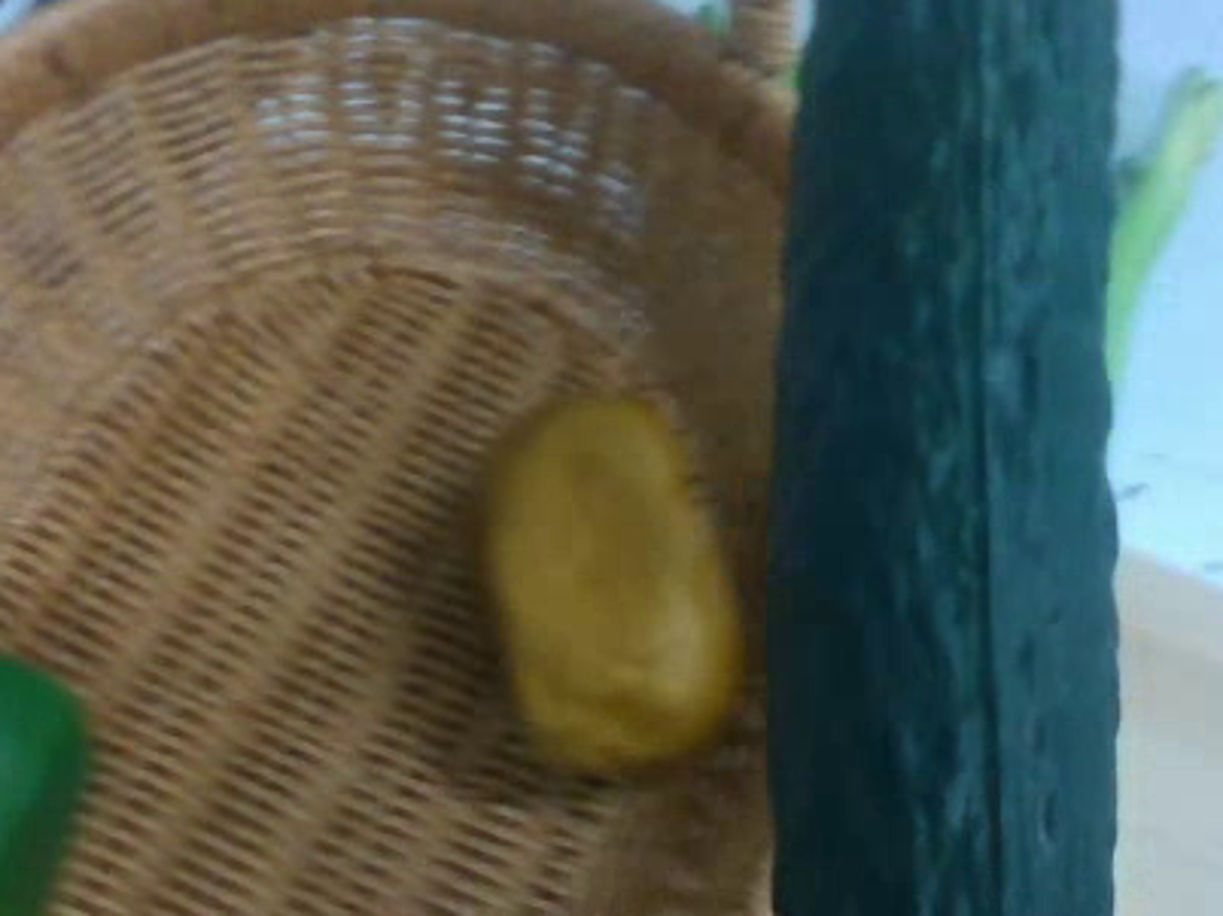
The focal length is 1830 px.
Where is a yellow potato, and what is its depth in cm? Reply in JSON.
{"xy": [609, 582], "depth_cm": 40.4}
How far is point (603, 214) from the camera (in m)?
0.470
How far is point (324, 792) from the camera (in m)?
0.439
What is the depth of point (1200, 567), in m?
0.476
